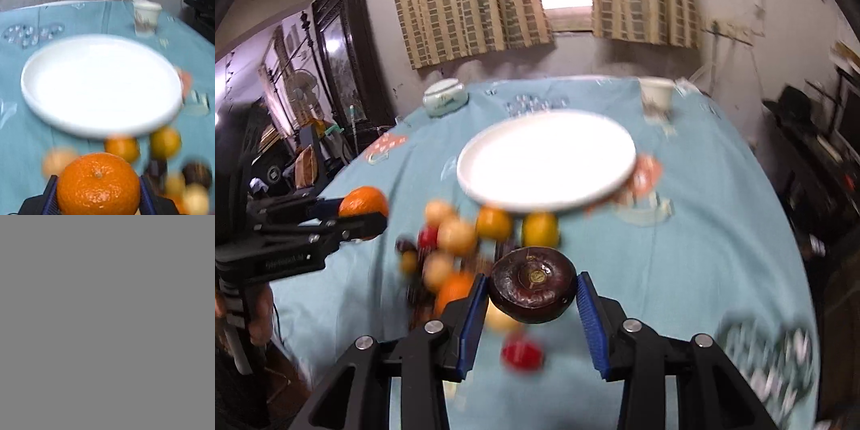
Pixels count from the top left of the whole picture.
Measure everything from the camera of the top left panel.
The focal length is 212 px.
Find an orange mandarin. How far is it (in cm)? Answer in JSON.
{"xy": [98, 196], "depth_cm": 9.4}
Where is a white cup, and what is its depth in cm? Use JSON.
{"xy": [146, 16], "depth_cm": 44.9}
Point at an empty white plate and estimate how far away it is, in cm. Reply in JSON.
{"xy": [101, 83], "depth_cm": 35.2}
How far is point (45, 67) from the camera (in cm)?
35.2
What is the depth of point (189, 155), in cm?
26.8
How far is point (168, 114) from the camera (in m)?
0.273
